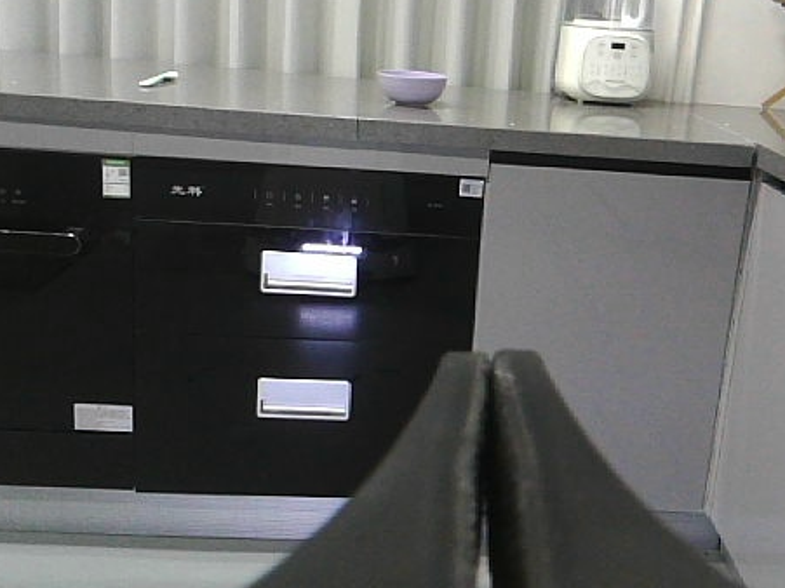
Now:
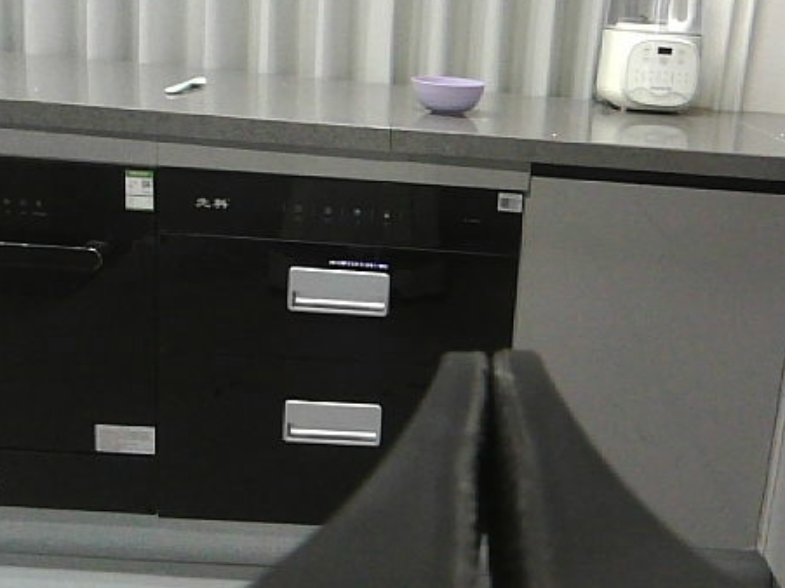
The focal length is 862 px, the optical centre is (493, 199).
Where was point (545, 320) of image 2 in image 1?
[505, 299]
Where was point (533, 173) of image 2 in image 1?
[492, 160]
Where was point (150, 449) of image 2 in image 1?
[128, 427]
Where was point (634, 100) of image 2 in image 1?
[590, 92]
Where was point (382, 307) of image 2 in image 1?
[350, 288]
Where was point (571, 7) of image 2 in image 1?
[531, 4]
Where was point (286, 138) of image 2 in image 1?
[257, 128]
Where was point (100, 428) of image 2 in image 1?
[78, 408]
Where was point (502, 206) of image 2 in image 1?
[463, 191]
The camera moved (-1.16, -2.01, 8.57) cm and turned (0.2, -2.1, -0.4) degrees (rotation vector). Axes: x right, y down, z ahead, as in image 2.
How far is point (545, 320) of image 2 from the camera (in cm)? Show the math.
Match in image 1: (505, 299)
Lens distortion: small
With the camera's turn undone = (505, 299) rotated by (-0.2, 2.1, 0.4) degrees = (536, 302)
Parallax in y = 302 − 320 = -18 px
Pixels from centre = 302 − 199 = 103 px
Depth = (focal length × move down − pixels from centre × move ahead) / parallax = (862 × (-2.01) − 103 × 8.57) / (-18) = (-1732.62 − 882.71) / (-18) = -2615.33 / (-18) = 145.3 cm
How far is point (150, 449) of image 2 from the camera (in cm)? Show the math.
Match in image 1: (128, 427)
Lens distortion: small
With the camera's turn undone = (128, 427) rotated by (-0.2, 2.1, 0.4) degrees = (163, 424)
Parallax in y = 424 − 449 = -25 px
Pixels from centre = 424 − 199 = 225 px
Depth = (focal length × move down − pixels from centre × move ahead) / parallax = (862 × (-2.01) − 225 × 8.57) / (-25) = (-1732.62 − 1928.25) / (-25) = -3660.87 / (-25) = 146.4 cm
